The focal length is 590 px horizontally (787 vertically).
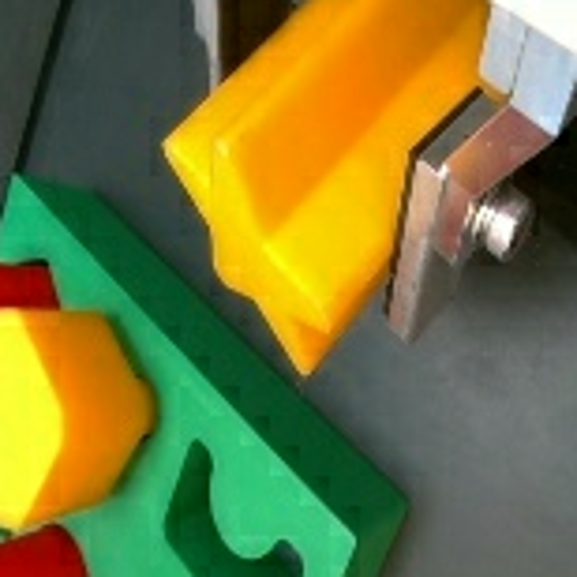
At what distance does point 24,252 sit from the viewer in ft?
0.988

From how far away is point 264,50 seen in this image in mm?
143

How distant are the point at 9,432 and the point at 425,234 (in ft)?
0.577

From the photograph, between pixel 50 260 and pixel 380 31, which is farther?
pixel 50 260

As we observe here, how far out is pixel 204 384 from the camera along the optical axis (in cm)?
23.4

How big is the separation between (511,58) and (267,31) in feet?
0.237

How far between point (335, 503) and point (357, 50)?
12.6cm

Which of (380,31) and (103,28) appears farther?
(103,28)

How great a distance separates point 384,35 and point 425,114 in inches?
0.69

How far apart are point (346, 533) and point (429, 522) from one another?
2.02 inches

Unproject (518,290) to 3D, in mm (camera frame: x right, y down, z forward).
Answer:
(86, 1, 219)

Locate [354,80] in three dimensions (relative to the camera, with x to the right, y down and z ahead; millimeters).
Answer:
(14, -34, 130)

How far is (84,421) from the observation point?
21.2 centimetres

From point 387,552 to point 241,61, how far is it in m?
0.163

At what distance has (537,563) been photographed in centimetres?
21.1

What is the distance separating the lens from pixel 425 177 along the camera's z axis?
0.110 meters

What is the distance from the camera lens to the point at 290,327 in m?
0.136

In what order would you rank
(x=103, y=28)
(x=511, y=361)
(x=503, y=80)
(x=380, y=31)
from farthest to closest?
(x=103, y=28) → (x=511, y=361) → (x=380, y=31) → (x=503, y=80)

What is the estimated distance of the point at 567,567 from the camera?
20.6 centimetres

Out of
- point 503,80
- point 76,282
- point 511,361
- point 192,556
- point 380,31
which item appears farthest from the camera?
point 76,282

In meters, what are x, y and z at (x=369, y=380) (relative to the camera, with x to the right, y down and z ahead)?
(0.034, 0.030, 0.250)

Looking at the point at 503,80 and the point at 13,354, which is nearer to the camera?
the point at 503,80

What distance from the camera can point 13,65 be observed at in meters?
0.362
